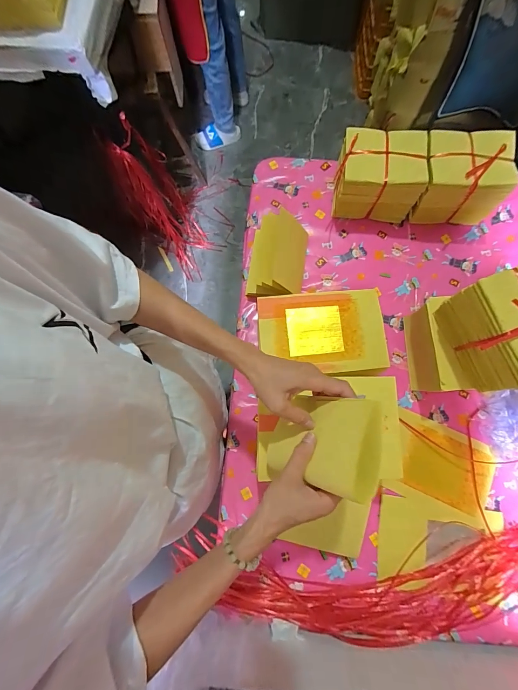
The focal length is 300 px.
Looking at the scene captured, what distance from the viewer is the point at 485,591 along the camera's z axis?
511mm

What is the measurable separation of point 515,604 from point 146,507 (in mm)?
690

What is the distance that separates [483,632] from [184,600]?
22.41 inches

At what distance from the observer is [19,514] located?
17.1 cm

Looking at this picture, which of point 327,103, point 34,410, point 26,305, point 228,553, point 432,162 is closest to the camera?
point 34,410

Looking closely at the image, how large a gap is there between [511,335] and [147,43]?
57.79 inches

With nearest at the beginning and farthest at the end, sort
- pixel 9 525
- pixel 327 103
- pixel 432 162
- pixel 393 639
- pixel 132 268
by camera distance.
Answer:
pixel 9 525
pixel 132 268
pixel 393 639
pixel 432 162
pixel 327 103

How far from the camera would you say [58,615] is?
0.19 meters

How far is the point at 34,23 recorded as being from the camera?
0.75m

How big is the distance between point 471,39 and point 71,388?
140.6 cm

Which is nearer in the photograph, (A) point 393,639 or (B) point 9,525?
(B) point 9,525

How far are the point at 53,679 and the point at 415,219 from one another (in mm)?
870

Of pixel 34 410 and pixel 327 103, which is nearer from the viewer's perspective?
pixel 34 410

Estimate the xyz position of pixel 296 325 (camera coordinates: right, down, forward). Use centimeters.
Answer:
(7.3, -3.7, 56.8)

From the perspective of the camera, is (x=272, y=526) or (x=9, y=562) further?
(x=272, y=526)

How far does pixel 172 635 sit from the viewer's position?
0.30 metres

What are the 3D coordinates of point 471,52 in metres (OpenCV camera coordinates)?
(0.649, -0.891, 0.921)

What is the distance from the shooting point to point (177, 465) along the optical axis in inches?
16.22

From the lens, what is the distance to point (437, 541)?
0.54 m

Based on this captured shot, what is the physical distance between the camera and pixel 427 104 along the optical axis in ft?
3.77

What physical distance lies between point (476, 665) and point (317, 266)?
0.78m

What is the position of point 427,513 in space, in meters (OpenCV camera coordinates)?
(0.323, 0.321, 0.550)

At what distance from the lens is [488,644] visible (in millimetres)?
513
